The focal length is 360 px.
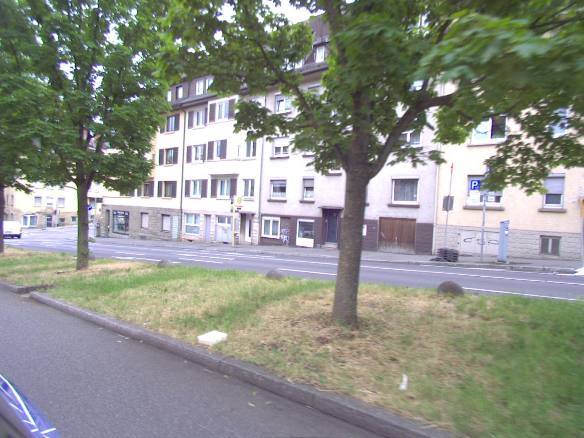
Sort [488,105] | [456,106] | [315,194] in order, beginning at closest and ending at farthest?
[488,105], [456,106], [315,194]

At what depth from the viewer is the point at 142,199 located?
1481 inches

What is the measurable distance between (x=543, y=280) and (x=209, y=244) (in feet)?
80.5

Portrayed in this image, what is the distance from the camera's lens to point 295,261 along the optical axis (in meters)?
16.1

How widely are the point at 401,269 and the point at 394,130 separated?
9.44 m

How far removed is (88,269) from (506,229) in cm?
1472

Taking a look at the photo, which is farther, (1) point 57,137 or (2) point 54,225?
(2) point 54,225

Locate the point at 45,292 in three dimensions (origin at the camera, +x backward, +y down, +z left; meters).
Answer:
(-8.20, 1.55, 5.38)

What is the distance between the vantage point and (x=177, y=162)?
1321 inches

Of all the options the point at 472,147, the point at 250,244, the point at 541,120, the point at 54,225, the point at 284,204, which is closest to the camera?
the point at 541,120

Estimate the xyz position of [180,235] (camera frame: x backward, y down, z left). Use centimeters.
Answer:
(-3296, 146, 992)

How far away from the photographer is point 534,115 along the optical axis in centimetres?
501

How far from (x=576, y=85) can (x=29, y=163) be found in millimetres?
19514

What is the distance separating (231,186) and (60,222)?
5602 centimetres

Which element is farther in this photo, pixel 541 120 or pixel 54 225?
pixel 54 225

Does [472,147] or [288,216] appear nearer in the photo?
[472,147]

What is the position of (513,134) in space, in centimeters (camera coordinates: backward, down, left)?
(-505, -117, -315)

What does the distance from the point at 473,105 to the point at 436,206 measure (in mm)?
16655

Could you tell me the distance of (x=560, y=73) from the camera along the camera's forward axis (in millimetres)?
2170

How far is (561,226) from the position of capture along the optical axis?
14897 millimetres

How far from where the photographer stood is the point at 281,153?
2554 cm

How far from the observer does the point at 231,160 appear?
2789cm

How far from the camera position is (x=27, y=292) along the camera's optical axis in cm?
807
